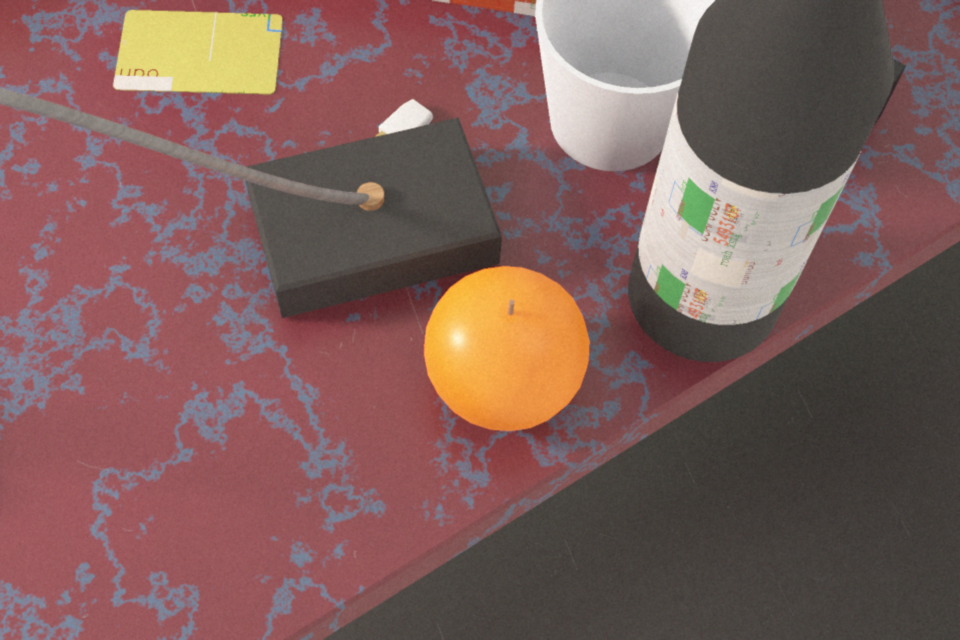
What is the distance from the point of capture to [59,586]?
0.588 m

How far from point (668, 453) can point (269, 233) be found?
106.4cm

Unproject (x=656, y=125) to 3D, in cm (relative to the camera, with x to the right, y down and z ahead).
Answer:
(8.7, -9.5, 65.4)

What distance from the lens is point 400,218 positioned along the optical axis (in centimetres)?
64.5

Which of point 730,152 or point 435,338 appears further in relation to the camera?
point 435,338

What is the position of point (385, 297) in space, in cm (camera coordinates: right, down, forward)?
(-4.7, -1.1, 65.9)

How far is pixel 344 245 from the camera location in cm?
63.7

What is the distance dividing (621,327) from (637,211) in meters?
0.068

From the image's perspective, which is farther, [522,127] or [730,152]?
[522,127]

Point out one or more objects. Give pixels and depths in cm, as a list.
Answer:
- cup (615, 58): 71.4 cm

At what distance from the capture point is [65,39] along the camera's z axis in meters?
0.727

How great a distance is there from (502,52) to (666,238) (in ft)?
0.652

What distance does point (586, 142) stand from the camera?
0.675m

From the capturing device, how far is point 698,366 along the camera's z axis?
2.123 ft

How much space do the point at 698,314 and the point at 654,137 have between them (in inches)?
4.25

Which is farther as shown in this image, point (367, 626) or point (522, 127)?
point (367, 626)

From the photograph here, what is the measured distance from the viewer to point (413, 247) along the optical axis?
2.093 ft

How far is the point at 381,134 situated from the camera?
69.7cm
